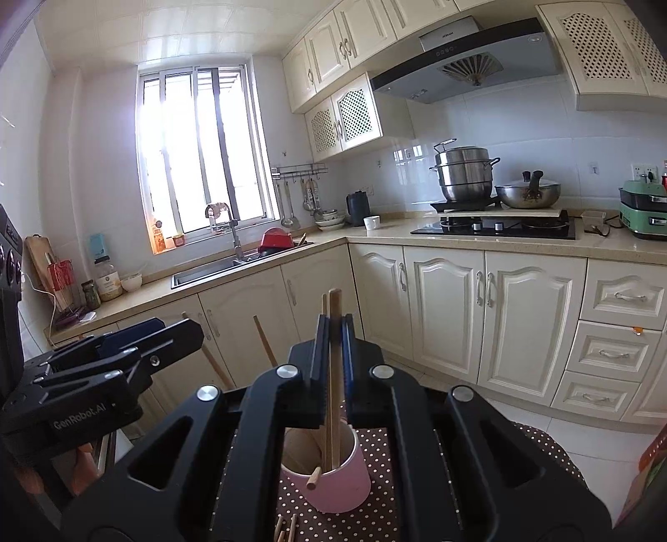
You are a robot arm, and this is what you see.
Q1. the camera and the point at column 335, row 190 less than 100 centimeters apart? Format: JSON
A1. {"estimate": false}

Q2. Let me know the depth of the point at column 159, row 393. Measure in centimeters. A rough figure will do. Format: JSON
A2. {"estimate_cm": 86}

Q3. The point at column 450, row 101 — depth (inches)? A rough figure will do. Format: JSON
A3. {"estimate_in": 46}

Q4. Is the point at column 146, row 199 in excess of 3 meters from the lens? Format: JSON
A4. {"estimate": false}

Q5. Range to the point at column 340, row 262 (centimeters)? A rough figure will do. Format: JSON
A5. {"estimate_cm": 142}

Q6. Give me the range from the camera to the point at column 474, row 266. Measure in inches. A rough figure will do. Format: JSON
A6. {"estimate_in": 34}

